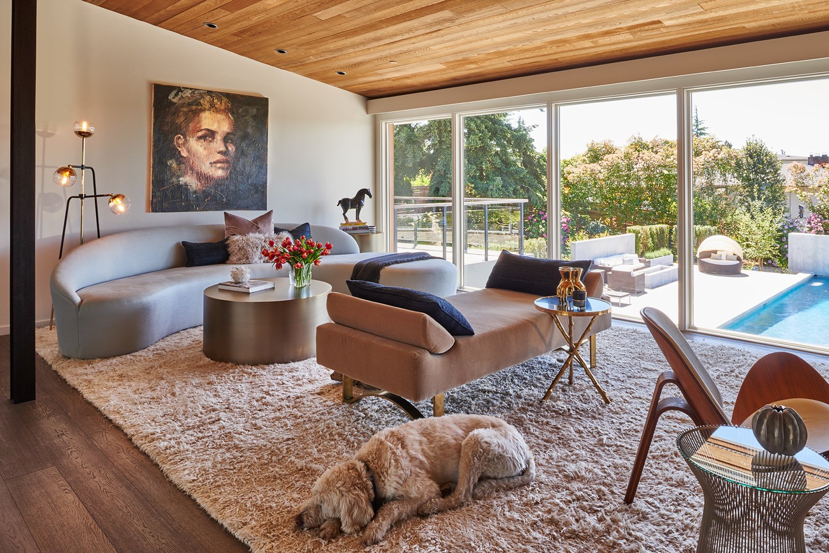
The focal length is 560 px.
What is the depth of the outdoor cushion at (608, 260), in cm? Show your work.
Edges: (593, 264), (622, 259)
Physical size ≈ 29.1 cm
Apparent size = √((622 - 593)² + (264 - 259)²) = 29 px
Distance from the camera = focal length × physical size / apparent size = 560 × 29.1 / 29 = 561.9 cm
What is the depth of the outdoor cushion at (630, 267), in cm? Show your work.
Edges: (611, 269), (645, 266)
Physical size ≈ 32.4 cm
Apparent size = √((645 - 611)² + (269 - 266)²) = 34 px
Distance from the camera = focal length × physical size / apparent size = 560 × 32.4 / 34 = 533.6 cm
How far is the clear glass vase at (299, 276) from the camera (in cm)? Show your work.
Edges: (289, 276), (311, 276)
Physical size ≈ 17.7 cm
Apparent size = 311 - 289 = 22 px
Distance from the camera = focal length × physical size / apparent size = 560 × 17.7 / 22 = 450.5 cm
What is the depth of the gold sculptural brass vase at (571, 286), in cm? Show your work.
Edges: (567, 266), (567, 310)
Physical size ≈ 26.1 cm
Apparent size = 310 - 266 = 44 px
Distance from the camera = focal length × physical size / apparent size = 560 × 26.1 / 44 = 332.2 cm
